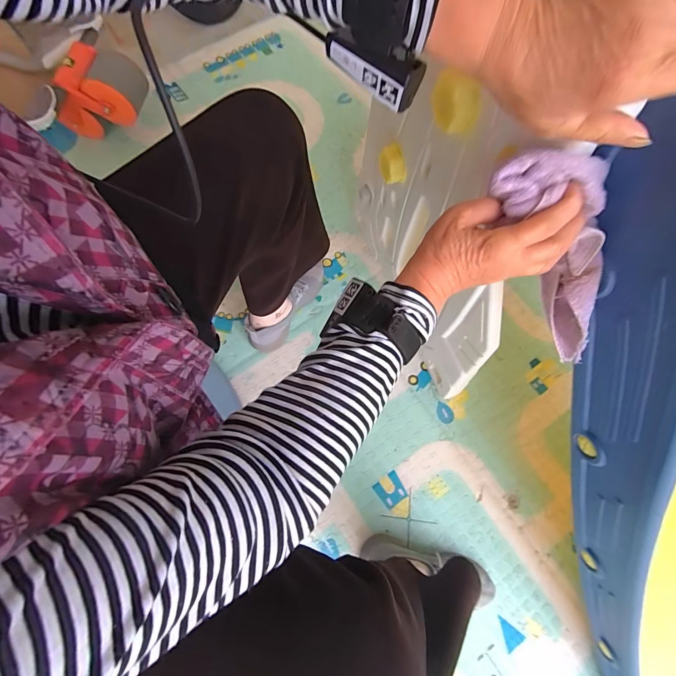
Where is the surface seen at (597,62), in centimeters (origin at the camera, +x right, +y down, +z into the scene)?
(13.7, -14.5, 18.1)

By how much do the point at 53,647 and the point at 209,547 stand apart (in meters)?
0.07

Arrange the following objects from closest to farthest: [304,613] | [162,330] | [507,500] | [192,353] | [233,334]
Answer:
[162,330], [192,353], [304,613], [507,500], [233,334]

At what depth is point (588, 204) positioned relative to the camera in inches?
10.52

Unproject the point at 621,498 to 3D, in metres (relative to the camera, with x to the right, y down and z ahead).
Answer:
(0.316, 0.179, 0.376)

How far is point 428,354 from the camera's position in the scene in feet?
2.29

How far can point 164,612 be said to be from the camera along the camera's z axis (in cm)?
16.3

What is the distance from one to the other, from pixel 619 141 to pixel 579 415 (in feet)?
0.99

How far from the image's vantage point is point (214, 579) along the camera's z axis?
0.19 metres

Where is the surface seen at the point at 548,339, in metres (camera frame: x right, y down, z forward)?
(0.454, 0.003, 0.738)

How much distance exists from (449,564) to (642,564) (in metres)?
0.23

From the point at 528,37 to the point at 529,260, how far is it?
144 mm

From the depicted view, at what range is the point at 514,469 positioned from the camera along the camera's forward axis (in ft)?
2.21

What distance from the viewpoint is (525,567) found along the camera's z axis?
622mm

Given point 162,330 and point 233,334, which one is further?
point 233,334

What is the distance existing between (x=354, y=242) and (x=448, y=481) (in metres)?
0.55

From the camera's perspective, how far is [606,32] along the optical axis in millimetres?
175

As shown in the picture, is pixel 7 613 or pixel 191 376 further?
pixel 191 376

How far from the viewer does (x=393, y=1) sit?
20.0 centimetres

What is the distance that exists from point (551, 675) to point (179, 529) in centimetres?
76.3

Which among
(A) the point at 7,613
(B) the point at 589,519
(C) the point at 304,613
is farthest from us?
(B) the point at 589,519

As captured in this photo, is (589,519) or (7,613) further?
(589,519)

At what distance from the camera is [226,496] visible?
0.664 ft
